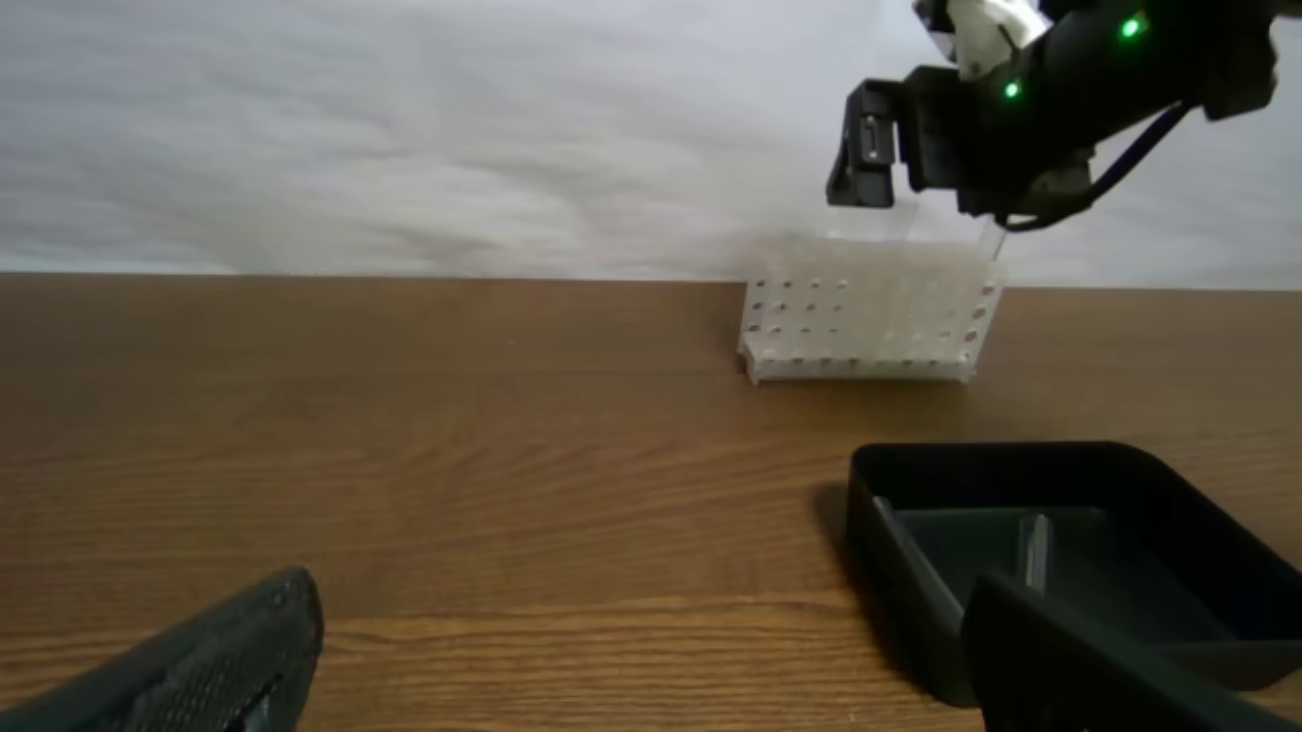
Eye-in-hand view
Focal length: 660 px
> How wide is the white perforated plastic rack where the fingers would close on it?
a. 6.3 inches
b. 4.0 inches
b.
